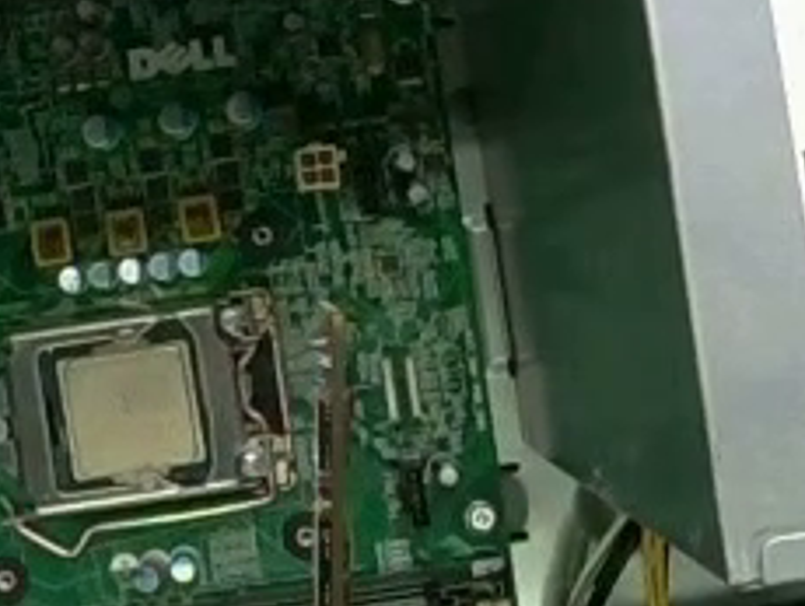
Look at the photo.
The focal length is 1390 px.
### Hey, can you tell me if the CPU socket is wider than 4.1 centimetres?
1) No
2) Yes
2) Yes

### Right or left: which way would the CPU socket need to move to be horizontally centred in the frame?
1) left
2) right
2) right

